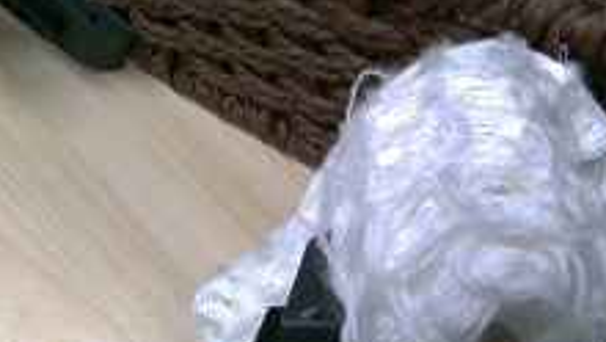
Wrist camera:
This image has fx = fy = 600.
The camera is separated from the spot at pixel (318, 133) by 16 cm.
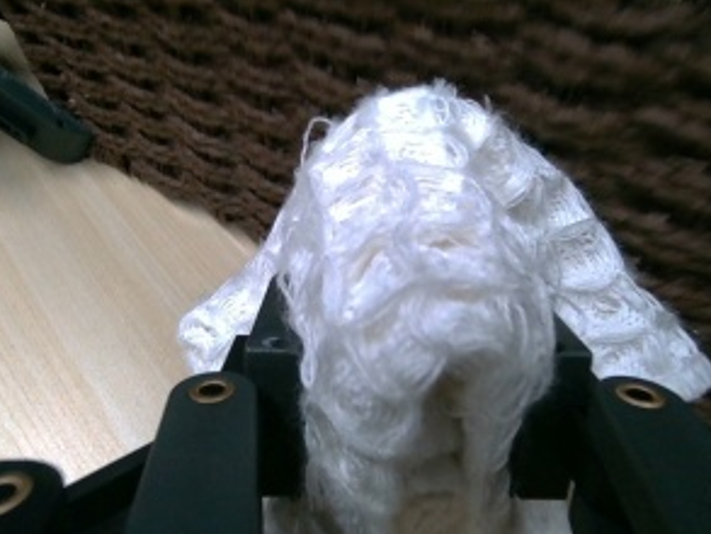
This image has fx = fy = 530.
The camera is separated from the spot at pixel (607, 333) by 9 cm.
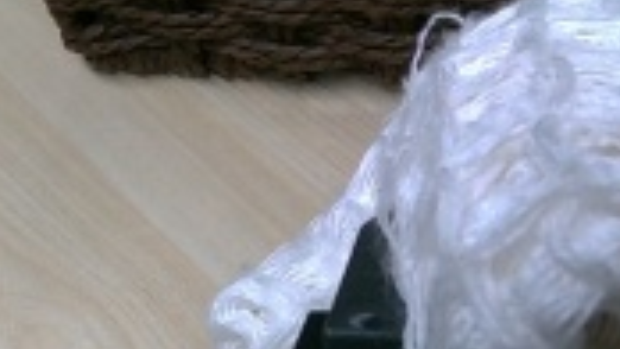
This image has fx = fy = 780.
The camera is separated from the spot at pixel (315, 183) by 19 cm.
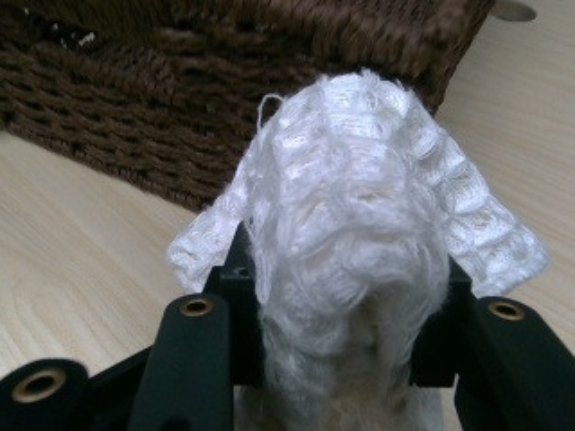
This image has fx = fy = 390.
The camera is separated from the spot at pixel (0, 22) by 17 cm.
